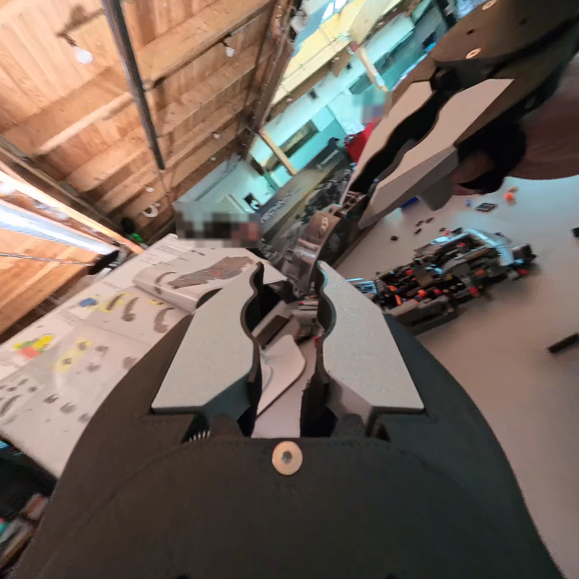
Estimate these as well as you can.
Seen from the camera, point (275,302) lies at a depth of eighty-seven centimetres.
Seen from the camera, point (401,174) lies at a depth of fifteen centimetres.
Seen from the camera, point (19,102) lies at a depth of two hundred forty-two centimetres.
